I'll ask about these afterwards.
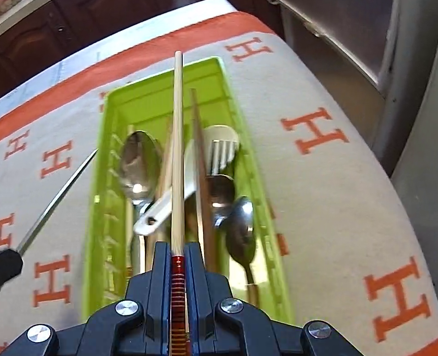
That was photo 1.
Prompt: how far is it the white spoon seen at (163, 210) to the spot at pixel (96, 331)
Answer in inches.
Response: 4.9

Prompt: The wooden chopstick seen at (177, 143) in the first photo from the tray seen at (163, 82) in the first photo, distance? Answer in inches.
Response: 5.1

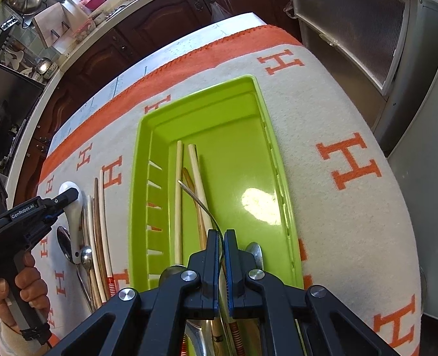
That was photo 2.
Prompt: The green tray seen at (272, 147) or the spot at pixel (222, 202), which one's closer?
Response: green tray seen at (272, 147)

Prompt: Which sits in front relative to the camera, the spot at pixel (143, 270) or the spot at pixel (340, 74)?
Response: spot at pixel (143, 270)

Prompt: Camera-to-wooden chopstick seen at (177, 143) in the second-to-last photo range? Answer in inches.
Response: 6.1

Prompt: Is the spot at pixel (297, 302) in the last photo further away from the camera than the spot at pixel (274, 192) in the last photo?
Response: no

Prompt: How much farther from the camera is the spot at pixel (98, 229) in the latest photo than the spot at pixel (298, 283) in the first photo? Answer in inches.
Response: 1.7

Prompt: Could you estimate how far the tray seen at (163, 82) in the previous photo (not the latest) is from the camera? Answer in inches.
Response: 10.2

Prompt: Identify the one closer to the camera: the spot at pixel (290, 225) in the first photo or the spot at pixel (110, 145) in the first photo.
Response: spot at pixel (290, 225) in the first photo

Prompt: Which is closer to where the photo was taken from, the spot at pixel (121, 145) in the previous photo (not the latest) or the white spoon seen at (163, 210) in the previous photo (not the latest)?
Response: white spoon seen at (163, 210) in the previous photo (not the latest)

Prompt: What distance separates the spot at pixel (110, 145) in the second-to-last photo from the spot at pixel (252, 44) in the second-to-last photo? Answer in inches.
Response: 8.6

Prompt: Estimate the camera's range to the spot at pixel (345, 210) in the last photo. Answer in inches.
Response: 5.1

